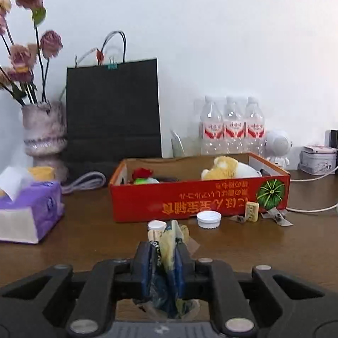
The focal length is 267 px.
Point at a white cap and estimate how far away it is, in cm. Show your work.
Pixel: (209, 219)
Edge pixels: (196, 219), (220, 219)
Size in pixels = 220 - 196 = 24 px
Actual size ≈ 4.1 cm
Depth = focal length × actual size / size in pixels = 267 × 4.1 / 24 = 45.6 cm
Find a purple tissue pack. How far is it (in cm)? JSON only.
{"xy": [26, 212], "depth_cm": 37.8}
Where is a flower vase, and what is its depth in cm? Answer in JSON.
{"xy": [45, 138], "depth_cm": 68.2}
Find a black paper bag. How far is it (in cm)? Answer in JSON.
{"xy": [113, 112], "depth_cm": 67.1}
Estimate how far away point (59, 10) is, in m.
0.681
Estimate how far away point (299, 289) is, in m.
0.078
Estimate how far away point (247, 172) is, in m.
0.564
